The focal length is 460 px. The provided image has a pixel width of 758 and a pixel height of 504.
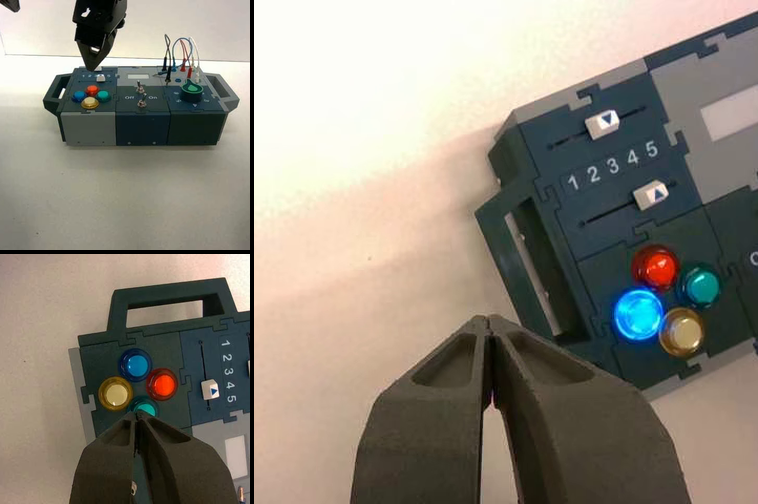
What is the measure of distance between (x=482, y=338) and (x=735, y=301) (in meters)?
0.27

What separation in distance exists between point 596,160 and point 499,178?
3.30 inches

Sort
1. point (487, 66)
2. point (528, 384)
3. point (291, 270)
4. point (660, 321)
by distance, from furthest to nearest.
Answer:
point (487, 66) → point (291, 270) → point (660, 321) → point (528, 384)

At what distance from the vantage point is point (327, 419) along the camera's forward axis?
36.1 cm

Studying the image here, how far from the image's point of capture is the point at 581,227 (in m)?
0.31

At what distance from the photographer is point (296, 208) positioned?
35.5 cm

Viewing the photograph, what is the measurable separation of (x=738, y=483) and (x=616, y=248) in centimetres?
28.0

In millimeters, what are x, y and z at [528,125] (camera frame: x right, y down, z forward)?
(14, -84, 305)

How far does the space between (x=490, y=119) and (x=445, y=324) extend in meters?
0.18

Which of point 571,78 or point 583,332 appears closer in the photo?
point 583,332

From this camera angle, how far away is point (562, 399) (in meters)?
0.09

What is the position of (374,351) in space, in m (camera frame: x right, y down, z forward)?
(-0.110, 0.083, 0.368)

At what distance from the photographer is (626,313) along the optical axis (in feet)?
1.03

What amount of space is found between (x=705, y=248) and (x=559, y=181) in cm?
11.4

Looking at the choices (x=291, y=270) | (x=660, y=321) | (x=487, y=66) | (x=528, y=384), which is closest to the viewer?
(x=528, y=384)

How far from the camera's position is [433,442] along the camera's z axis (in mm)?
71

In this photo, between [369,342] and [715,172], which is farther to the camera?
[369,342]

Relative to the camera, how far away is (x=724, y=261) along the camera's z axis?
33.2 cm

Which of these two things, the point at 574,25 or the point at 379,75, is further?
the point at 574,25

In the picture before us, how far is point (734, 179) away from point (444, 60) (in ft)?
0.79

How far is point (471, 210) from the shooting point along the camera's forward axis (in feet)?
1.26

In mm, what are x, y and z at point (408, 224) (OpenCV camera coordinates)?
(-81, -23, 373)

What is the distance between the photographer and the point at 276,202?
1.155ft
